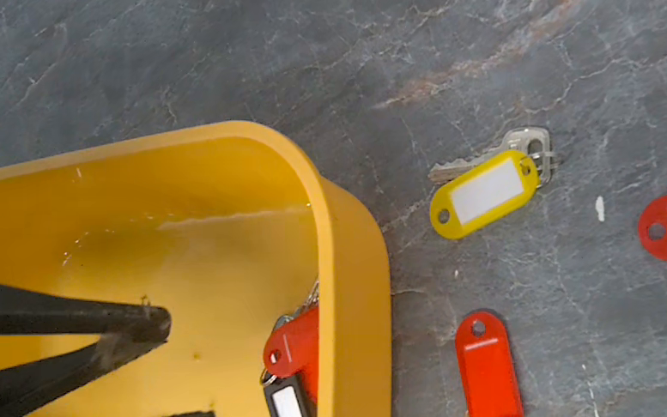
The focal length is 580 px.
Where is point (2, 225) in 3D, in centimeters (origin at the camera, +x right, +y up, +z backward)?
(-16.4, -1.0, -33.6)

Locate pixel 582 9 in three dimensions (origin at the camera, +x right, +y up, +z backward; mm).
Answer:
(100, 75, -222)

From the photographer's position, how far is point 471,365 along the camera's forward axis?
220 mm

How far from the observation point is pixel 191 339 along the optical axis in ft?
1.00

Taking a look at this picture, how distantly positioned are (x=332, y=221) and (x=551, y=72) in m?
0.11

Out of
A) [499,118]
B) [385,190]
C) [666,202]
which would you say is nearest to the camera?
[666,202]

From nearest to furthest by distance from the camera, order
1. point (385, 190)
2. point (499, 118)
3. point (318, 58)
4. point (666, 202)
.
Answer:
point (666, 202) < point (499, 118) < point (385, 190) < point (318, 58)

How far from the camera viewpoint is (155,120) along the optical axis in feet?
1.16

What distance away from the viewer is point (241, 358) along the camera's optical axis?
0.934ft

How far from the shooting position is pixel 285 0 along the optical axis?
313 millimetres

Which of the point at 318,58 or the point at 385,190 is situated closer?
the point at 385,190

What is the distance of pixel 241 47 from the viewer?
1.066ft

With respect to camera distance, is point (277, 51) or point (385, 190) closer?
point (385, 190)

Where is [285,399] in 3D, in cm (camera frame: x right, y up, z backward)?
(-1.9, -7.9, -26.0)

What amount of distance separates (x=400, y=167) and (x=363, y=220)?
4.3 cm

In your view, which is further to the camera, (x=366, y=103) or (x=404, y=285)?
(x=366, y=103)

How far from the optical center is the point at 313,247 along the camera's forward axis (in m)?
0.27

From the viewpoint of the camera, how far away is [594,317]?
19.8cm

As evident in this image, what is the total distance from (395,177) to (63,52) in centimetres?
25.8

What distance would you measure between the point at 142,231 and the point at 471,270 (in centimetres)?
19.0

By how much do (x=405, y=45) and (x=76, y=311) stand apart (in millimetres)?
165

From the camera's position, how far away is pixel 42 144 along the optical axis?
1.345ft

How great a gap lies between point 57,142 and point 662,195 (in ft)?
1.16
